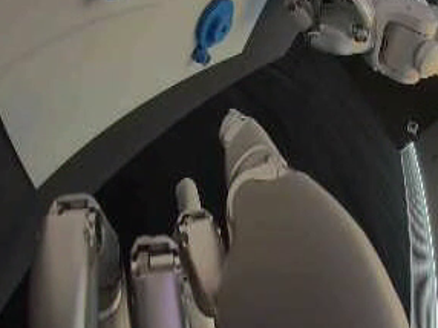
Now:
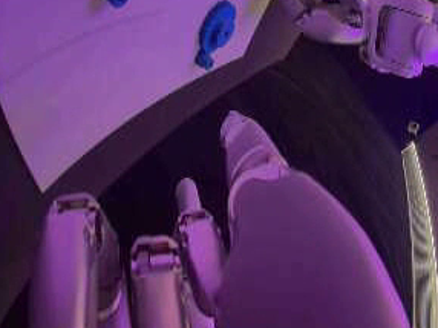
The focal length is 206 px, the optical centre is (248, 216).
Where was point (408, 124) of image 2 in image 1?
[407, 124]
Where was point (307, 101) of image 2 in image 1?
[305, 100]
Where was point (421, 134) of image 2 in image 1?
[421, 133]
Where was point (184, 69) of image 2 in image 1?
[181, 65]
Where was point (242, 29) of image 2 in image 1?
[240, 26]
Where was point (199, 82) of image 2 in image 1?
[197, 78]
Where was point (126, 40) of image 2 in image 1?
[121, 34]
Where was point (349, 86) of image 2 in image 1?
[348, 85]
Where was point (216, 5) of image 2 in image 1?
[214, 0]
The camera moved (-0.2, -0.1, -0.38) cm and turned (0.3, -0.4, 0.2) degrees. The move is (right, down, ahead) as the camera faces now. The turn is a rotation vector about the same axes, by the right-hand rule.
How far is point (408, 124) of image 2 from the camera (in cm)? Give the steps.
Same point in image 1: (407, 124)
Lens distortion: too large to triangulate
Depth: about 200.6 cm
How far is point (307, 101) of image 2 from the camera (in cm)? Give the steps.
Same point in image 1: (305, 100)
Lens distortion: too large to triangulate
Depth: about 141.1 cm
